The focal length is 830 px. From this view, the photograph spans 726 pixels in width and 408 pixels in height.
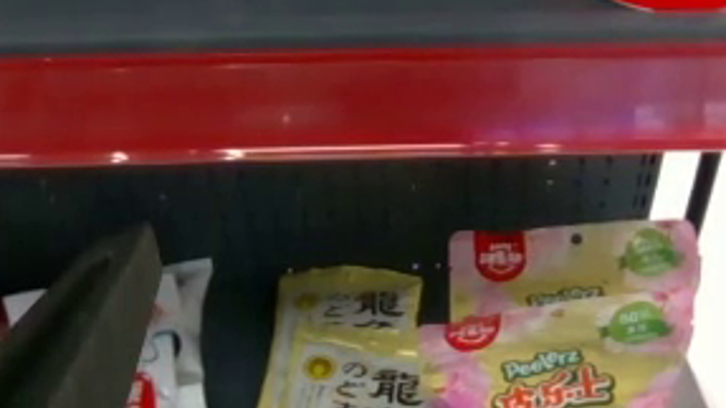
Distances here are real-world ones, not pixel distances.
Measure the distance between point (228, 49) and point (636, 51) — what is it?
0.484 feet

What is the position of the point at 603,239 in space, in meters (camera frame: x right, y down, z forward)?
(0.161, 0.024, 0.553)

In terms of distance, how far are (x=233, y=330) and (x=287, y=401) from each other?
0.120 meters

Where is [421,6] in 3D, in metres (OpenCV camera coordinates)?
(0.022, -0.074, 0.322)

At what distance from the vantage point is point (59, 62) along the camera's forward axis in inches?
12.33

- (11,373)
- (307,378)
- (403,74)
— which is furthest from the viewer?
(307,378)

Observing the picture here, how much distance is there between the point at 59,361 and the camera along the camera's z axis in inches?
3.74

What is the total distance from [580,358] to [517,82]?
270 millimetres

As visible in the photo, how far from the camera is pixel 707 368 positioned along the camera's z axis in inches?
50.13

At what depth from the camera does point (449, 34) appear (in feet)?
1.004

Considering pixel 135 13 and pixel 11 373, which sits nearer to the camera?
pixel 11 373

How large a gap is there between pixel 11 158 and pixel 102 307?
243mm

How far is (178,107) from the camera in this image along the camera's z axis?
12.37 inches

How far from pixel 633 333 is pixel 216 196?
0.422 m

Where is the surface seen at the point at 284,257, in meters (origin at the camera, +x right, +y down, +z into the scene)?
(-0.076, 0.053, 0.814)

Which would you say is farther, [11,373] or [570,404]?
[570,404]

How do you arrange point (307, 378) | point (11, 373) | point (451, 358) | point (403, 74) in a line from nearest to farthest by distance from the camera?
point (11, 373)
point (403, 74)
point (451, 358)
point (307, 378)

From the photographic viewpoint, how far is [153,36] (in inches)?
12.43

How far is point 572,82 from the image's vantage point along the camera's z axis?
1.004 feet

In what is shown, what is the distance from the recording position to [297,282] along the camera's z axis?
0.781m

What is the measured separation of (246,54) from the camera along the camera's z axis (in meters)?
0.309

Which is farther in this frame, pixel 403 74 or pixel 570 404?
pixel 570 404

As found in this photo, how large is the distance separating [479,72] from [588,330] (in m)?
0.255
